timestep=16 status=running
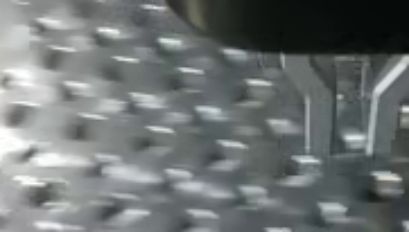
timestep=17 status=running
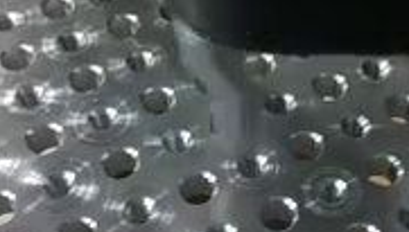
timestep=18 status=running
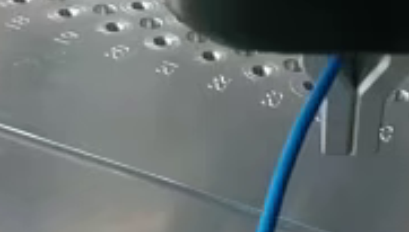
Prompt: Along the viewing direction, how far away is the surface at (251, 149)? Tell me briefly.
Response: Maybe 0.215 m.

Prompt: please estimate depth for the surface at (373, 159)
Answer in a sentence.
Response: That's 0.215 m.

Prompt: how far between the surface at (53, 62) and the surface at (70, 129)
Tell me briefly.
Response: Approximately 0.039 m.

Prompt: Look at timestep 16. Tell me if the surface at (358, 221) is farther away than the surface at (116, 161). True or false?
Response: false

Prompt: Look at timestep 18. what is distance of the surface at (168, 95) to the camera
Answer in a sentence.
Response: I'd say 0.236 m.

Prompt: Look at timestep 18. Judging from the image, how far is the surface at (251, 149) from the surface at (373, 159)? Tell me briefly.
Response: ~0.039 m

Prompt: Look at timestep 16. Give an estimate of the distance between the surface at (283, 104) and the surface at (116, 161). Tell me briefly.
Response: Roughly 0.046 m in a straight line.

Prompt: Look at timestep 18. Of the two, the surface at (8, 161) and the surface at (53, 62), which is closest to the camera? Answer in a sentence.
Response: It's the surface at (8, 161).

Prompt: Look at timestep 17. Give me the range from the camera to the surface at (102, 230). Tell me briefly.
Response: 0.160 m, roughly.

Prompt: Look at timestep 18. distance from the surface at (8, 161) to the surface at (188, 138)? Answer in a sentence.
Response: I get 0.052 m.

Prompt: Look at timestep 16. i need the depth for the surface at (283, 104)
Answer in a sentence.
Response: The depth is 0.181 m.

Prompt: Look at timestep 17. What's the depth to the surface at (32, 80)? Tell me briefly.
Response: Looks like 0.187 m.

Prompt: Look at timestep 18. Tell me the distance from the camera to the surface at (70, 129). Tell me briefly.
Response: Roughly 0.218 m.

